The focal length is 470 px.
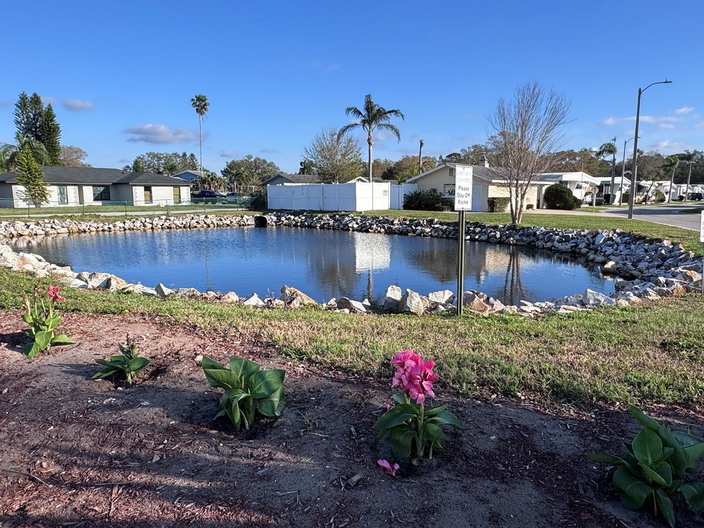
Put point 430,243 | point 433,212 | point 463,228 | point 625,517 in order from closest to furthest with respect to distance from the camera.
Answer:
point 625,517
point 463,228
point 430,243
point 433,212

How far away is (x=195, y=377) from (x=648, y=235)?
1677 centimetres

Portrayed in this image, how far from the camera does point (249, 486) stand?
240 centimetres

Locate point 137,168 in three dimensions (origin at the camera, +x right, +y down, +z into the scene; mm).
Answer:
(-32332, -14427, 73808)

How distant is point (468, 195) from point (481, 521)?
489cm

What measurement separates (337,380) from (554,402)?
63.0 inches

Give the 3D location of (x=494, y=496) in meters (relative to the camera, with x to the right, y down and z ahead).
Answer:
(0.71, 1.15, 2.29)

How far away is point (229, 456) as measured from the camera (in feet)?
8.72

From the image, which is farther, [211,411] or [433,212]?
[433,212]

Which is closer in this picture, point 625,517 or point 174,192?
point 625,517

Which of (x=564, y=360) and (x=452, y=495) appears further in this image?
(x=564, y=360)

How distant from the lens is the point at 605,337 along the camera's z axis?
16.4ft

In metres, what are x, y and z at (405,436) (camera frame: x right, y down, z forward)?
(0.30, 0.95, 2.56)

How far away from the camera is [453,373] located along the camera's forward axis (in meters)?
3.74

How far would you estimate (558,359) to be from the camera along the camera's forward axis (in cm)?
414

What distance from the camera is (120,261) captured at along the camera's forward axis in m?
16.4

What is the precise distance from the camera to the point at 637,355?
432cm

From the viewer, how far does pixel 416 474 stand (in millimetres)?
2484

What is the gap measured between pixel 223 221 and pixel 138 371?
96.5 ft

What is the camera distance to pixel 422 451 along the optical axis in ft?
8.42

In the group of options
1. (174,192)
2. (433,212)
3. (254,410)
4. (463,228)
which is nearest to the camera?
(254,410)

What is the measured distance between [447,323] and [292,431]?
344 cm

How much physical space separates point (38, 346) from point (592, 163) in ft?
238
